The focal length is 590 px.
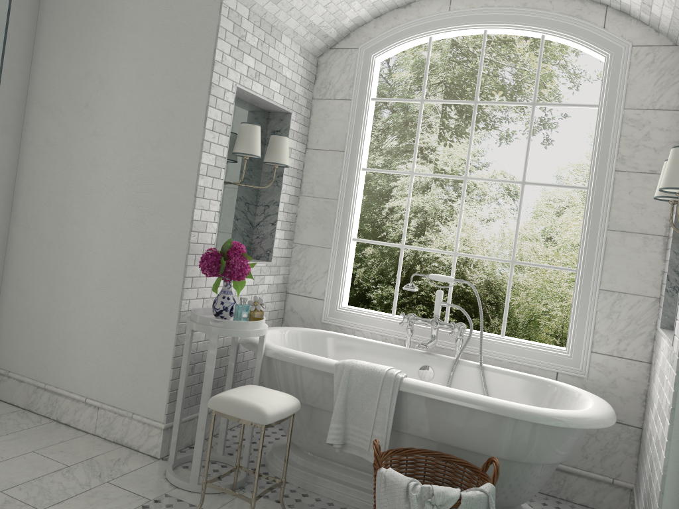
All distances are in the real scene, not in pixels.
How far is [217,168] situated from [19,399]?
2.09m

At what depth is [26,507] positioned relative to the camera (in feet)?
8.86

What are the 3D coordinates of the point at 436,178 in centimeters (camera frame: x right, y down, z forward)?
(154, -81, 931)

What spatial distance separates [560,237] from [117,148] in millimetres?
6673

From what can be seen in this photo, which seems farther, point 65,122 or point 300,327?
point 300,327

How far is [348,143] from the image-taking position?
4.34 metres

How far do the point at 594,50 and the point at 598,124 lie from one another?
1.57 feet

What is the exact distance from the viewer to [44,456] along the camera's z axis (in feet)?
10.7

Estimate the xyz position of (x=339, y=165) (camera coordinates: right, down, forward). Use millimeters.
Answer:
(2, -479, 4369)

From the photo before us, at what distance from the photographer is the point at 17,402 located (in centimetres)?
392

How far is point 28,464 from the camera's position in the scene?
3.12 metres

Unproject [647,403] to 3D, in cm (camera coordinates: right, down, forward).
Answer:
(176, 100, 336)

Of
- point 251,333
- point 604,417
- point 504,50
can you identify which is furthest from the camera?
point 504,50

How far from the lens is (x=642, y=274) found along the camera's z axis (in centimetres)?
349

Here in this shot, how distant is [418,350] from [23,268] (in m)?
2.70

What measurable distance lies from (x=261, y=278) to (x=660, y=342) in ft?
8.17

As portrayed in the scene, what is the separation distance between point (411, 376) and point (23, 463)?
2.24 metres

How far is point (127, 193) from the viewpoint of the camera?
3.62 meters

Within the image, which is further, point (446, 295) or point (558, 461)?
point (446, 295)

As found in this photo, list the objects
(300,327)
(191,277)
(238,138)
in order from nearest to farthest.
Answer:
(191,277) → (238,138) → (300,327)

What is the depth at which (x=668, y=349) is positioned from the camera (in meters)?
2.69

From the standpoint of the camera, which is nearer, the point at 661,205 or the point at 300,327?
the point at 661,205

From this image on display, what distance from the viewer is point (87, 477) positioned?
3068mm
